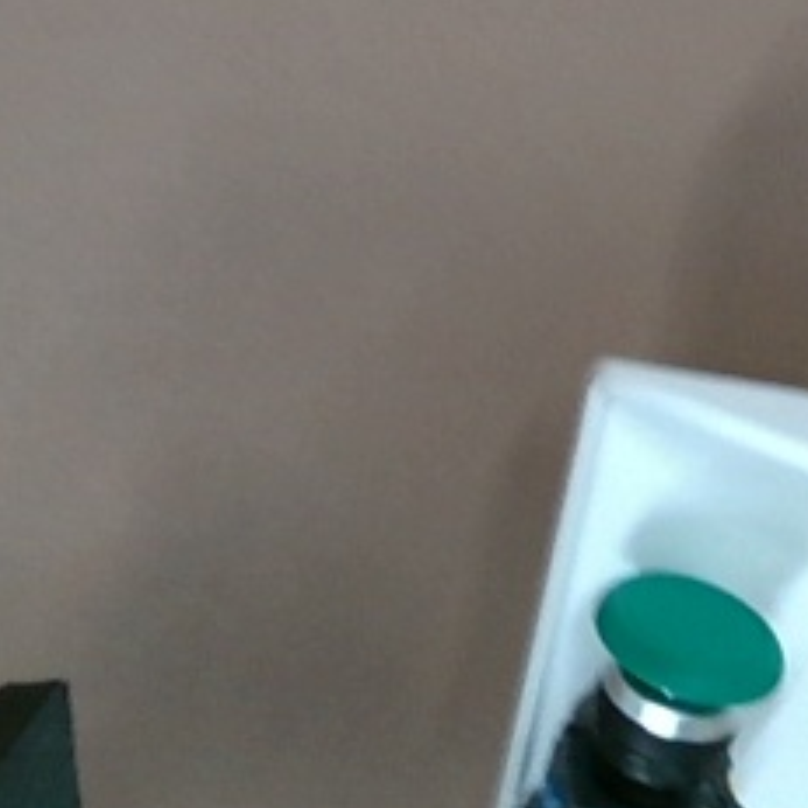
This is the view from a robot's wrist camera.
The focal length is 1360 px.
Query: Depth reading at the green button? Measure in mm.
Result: The green button sits 251 mm from the camera.
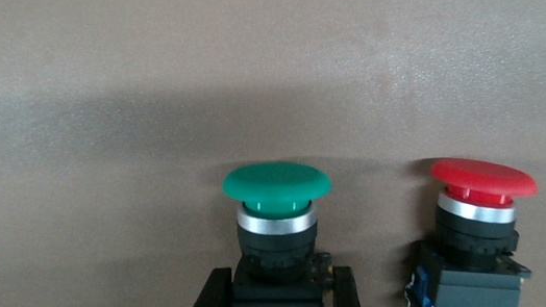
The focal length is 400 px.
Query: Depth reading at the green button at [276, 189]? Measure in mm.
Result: The green button at [276, 189] sits 141 mm from the camera.
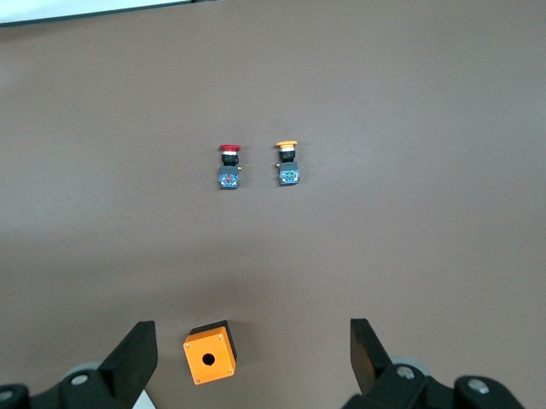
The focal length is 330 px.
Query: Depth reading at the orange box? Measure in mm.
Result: The orange box sits 579 mm from the camera.
